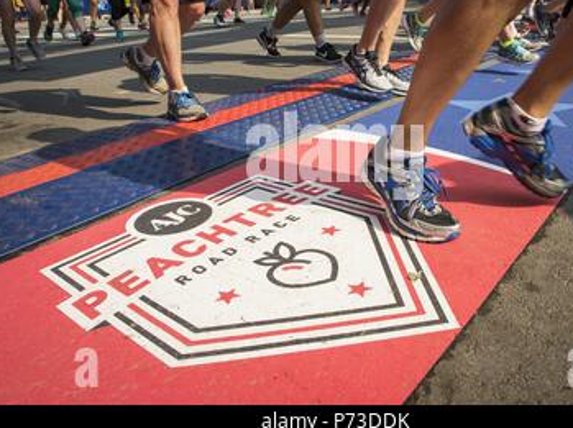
Q1. Is the blue running shoe near (516, 150)'s width bigger than 0.2 m? Answer yes or no.
A1. No.

Q2. What's the depth of the shoe sole near (504, 159) in this frame in m? No need to be exact.
A2. About 1.2 m.

